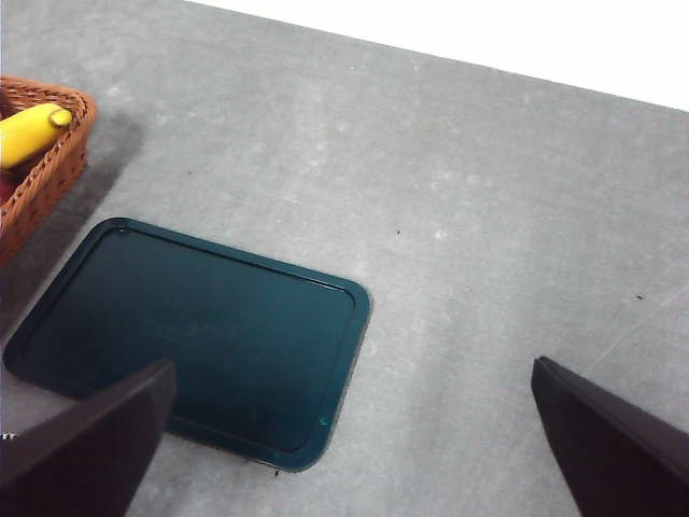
the dark tray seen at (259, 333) horizontal side vs hand:
left
shift to point the jaws at the banana (centimeters; count right and up as positive):
[-28.5, 2.1]
end effector to the banana axial (centimeters):
34.1
